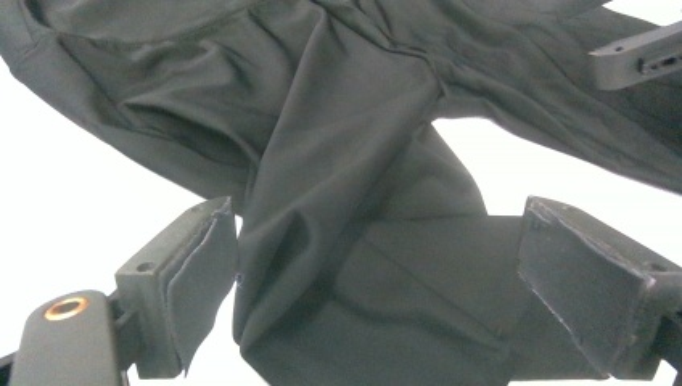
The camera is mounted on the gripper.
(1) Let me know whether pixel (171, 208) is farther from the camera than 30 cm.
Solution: No
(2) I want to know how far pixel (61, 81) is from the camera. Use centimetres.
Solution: Estimated at 18.7 cm.
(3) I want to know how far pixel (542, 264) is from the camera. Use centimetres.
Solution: It's 8.4 cm away.
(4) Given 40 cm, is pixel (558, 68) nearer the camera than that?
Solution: Yes
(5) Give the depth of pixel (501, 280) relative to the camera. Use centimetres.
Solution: Its depth is about 15.1 cm.
